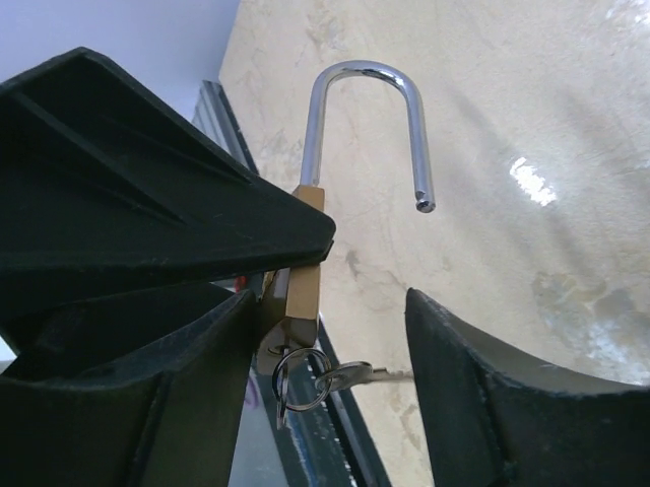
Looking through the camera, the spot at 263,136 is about 17.9 inches away.
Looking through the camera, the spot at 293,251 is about 4.1 inches away.
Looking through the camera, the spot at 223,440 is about 4.1 inches away.
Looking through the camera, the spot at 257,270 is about 4.0 inches away.
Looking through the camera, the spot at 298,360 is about 4.9 inches away.
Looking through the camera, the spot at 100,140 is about 4.0 inches away.
